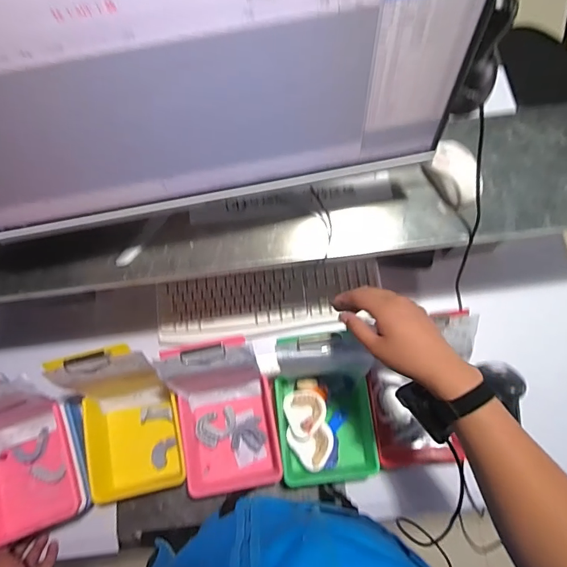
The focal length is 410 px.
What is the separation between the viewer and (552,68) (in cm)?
137.3

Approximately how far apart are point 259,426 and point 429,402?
1.120 feet

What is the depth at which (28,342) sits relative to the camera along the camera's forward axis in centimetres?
77.3

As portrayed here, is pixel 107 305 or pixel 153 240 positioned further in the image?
pixel 107 305

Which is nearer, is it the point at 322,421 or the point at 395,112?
the point at 395,112

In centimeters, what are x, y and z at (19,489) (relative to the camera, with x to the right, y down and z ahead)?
(-41.5, 32.4, 64.3)

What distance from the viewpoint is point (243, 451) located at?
27.89 inches

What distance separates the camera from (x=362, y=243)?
0.592m

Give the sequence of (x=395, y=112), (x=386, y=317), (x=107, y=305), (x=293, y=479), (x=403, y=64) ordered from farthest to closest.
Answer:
1. (x=107, y=305)
2. (x=293, y=479)
3. (x=386, y=317)
4. (x=395, y=112)
5. (x=403, y=64)

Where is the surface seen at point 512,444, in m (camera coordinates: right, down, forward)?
(0.228, 0.161, 0.407)

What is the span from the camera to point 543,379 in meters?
0.811

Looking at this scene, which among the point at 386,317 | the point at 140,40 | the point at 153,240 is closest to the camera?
the point at 140,40

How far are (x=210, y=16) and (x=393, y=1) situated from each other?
143mm

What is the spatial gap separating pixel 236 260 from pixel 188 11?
0.312 metres

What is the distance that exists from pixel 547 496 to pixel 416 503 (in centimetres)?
34.8

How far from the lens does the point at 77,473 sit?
631 mm

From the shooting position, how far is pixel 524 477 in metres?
0.394

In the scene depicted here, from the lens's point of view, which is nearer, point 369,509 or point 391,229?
point 391,229

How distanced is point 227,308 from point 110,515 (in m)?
0.396

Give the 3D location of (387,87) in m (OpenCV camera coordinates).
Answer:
(0.101, -0.190, 0.396)

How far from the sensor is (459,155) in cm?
56.6

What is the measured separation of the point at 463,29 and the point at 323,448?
23.28 inches

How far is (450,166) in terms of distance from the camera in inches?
22.50
